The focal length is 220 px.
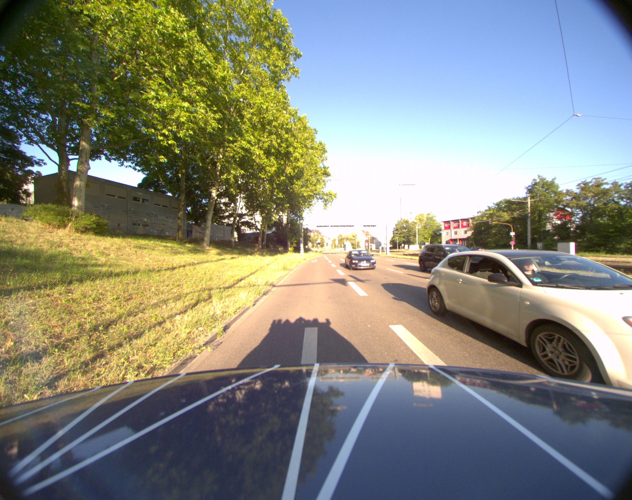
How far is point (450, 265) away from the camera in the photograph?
476 centimetres

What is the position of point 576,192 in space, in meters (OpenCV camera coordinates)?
(43.01, -9.92, 36.87)

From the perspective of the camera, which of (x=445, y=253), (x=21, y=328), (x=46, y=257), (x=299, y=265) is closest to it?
(x=21, y=328)

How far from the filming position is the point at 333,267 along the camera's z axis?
1929 centimetres

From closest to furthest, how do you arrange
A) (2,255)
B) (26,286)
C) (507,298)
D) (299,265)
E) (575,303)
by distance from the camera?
(575,303)
(507,298)
(26,286)
(2,255)
(299,265)

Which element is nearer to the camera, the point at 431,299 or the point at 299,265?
the point at 431,299

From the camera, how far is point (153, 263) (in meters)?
10.4

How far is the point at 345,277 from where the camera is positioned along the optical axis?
41.9ft

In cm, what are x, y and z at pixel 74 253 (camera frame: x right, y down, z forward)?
(-912, 2, 832)

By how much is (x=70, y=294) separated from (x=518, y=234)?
6588 centimetres

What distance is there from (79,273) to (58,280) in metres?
0.89

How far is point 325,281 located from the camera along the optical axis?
11452 millimetres

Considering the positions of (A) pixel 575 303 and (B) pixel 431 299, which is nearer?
(A) pixel 575 303

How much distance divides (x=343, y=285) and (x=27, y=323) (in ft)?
29.1

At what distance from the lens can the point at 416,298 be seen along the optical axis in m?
7.22

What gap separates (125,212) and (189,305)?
26.0m

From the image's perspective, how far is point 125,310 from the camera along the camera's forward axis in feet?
17.1

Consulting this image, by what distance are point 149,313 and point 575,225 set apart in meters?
57.0

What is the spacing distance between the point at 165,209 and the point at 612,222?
61.1 metres

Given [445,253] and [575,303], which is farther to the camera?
[445,253]

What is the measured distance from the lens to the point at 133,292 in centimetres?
637

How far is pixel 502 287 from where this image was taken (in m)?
3.23

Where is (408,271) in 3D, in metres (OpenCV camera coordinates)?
(6.14, 1.26, 14.92)
